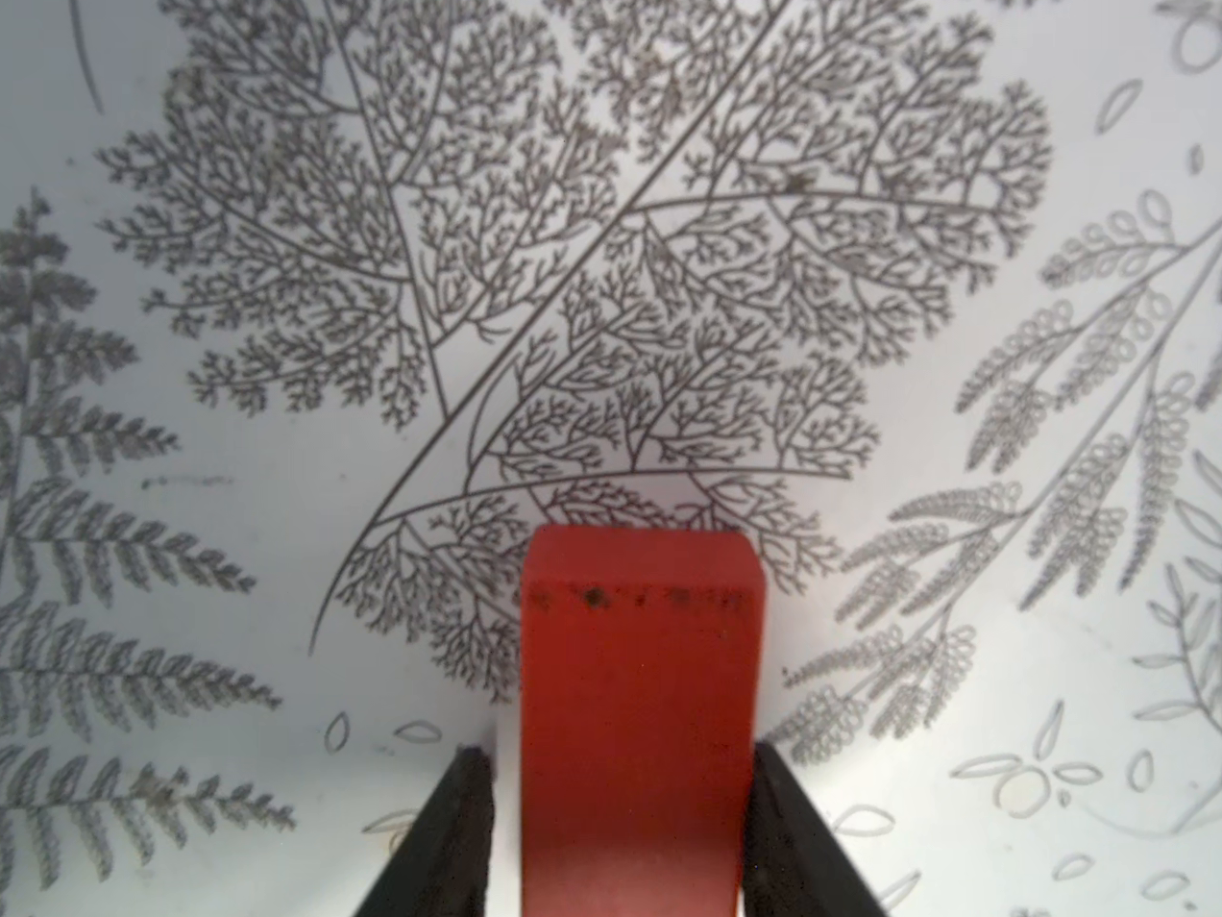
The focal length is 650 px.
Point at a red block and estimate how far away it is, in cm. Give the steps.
Position in the image: (638, 605)
Opposite edges: (522, 756), (752, 758)
Size in the image = sqrt((752 - 522)^2 + (758 - 756)^2) = 230 px
True size: about 2.9 cm
Depth = focal length * true size / size in the image = 650 * 2.9 / 230 = 8.2 cm
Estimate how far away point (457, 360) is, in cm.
8.6
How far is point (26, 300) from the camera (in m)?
0.085
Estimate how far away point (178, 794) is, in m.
0.101
